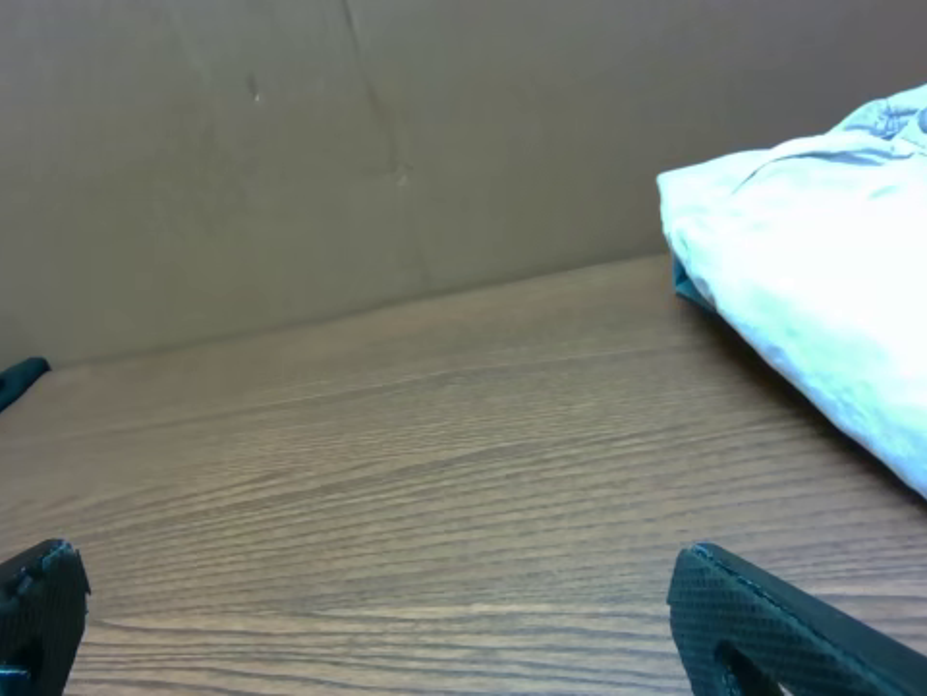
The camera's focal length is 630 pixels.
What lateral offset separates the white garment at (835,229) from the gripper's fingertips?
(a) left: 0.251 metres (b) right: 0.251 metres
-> (b)
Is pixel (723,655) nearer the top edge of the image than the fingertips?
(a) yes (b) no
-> (b)
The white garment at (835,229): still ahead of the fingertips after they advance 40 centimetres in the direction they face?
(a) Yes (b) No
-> (b)
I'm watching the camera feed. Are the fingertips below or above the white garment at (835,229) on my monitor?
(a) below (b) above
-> (a)
